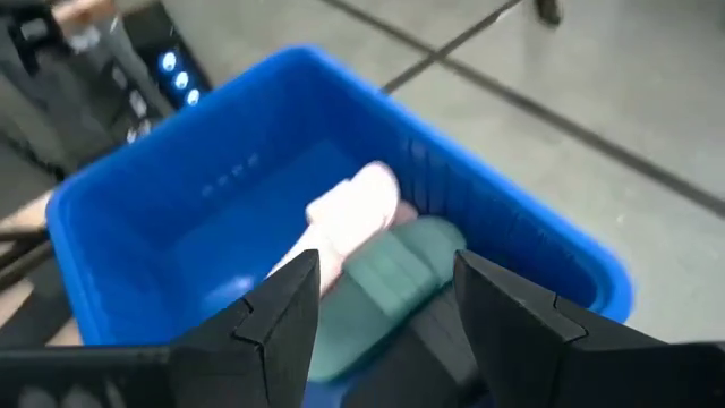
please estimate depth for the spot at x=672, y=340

It's roughly 118.6 centimetres from the lens.

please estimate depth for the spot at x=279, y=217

It's roughly 65.4 centimetres from the lens.

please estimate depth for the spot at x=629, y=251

It's roughly 136.6 centimetres from the lens.

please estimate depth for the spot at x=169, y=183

It's roughly 58.5 centimetres from the lens.

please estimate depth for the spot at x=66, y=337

It's roughly 58.5 centimetres from the lens.

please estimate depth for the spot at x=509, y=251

It's roughly 42.3 centimetres from the lens.

